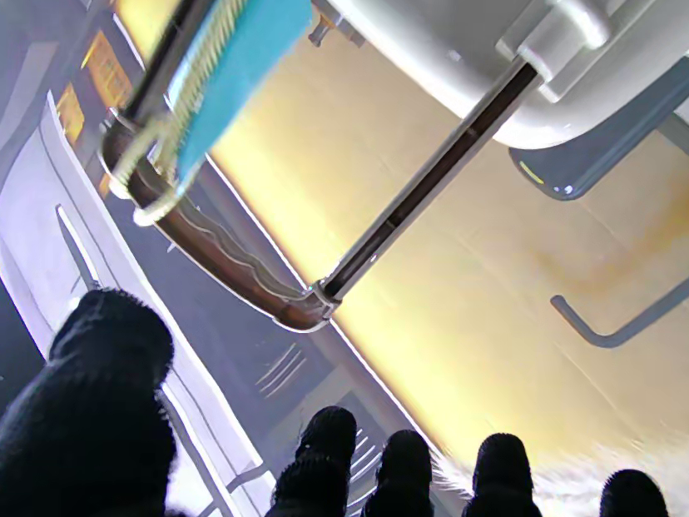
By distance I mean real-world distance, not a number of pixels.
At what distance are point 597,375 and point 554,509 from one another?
0.130 metres

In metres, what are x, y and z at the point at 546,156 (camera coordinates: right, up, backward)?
(0.176, 0.089, -0.384)

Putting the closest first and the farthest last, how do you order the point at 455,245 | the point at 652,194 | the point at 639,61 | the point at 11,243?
the point at 639,61
the point at 652,194
the point at 455,245
the point at 11,243

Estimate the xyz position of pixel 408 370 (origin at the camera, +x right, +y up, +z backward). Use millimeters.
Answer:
(65, -113, -449)

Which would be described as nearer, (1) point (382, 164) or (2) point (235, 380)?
(1) point (382, 164)

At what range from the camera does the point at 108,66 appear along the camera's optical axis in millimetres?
745

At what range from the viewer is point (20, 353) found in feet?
8.369

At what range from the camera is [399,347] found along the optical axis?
17.90 inches

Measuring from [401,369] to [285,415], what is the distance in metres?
0.163

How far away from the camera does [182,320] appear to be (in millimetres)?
633

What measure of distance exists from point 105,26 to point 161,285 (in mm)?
423

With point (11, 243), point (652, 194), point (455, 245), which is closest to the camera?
point (652, 194)

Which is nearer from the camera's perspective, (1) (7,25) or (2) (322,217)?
(2) (322,217)

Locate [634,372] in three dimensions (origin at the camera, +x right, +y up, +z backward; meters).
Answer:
(0.236, -0.093, -0.343)

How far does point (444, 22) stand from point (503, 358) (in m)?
0.305

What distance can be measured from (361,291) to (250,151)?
0.737ft

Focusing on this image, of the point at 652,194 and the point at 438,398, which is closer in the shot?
the point at 652,194

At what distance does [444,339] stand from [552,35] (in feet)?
1.041

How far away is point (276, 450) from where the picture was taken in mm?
536

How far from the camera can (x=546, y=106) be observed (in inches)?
6.61

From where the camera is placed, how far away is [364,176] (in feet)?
1.575

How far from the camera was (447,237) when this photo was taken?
16.98 inches

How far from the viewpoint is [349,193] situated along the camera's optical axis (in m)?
0.489
